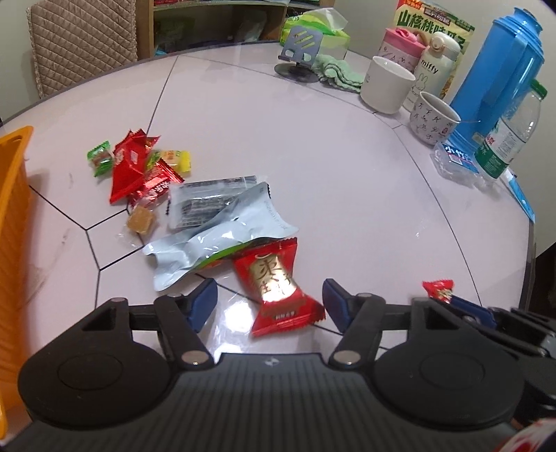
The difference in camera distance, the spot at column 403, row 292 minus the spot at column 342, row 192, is -6 centimetres.
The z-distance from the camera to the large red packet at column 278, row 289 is 17 centimetres.
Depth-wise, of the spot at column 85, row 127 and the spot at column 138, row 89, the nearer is the spot at column 85, row 127.
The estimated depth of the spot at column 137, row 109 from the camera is 30 centimetres.
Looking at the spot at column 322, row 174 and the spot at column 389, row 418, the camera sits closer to the spot at column 389, row 418.
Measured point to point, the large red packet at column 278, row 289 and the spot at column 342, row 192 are 15 centimetres apart.
